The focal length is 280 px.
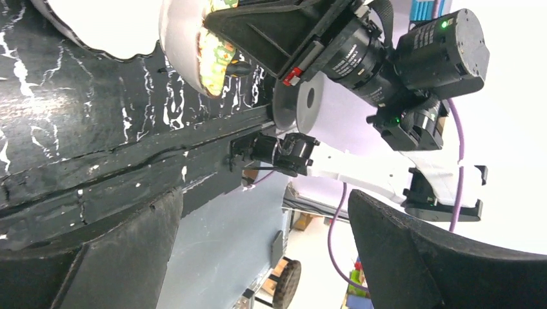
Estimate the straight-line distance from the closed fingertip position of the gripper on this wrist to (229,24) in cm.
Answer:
15.9

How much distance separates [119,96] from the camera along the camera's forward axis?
32.6 cm

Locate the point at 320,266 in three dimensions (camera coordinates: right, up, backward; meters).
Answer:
(0.467, -0.989, -2.505)

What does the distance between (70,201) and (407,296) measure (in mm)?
343

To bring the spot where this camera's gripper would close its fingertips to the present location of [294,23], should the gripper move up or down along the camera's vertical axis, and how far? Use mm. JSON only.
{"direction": "up", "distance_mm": 132}

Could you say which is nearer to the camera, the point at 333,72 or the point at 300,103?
the point at 333,72

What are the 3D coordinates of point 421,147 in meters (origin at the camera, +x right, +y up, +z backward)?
(0.174, 0.011, -0.315)

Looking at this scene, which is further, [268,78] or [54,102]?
[268,78]

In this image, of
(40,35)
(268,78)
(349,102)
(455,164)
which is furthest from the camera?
(349,102)

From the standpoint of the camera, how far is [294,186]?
0.928 meters

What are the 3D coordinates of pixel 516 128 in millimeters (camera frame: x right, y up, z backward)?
(572, 67, -635)

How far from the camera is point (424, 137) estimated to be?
0.302 meters

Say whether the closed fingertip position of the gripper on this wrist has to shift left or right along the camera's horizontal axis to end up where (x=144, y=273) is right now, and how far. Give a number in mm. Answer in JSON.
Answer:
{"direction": "left", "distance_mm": 44}

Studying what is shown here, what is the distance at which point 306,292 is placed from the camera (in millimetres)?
2410

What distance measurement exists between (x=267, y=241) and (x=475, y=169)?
2.066 feet

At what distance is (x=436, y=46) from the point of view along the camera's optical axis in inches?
8.91

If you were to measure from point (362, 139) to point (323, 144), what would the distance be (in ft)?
0.975

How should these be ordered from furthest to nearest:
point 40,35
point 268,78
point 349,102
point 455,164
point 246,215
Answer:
point 349,102 → point 246,215 → point 268,78 → point 455,164 → point 40,35

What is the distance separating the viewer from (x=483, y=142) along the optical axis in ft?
2.209

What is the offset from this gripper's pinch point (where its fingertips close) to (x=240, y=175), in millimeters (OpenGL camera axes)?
(-60, -23, -482)

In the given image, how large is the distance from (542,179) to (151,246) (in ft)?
2.838

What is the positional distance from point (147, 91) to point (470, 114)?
2.353 feet

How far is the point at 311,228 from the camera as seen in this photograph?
269.0 cm

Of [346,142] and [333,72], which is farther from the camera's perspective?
[346,142]

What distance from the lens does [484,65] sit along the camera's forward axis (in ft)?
0.768

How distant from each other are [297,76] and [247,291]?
2.506 feet

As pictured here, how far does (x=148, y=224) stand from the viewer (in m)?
0.107
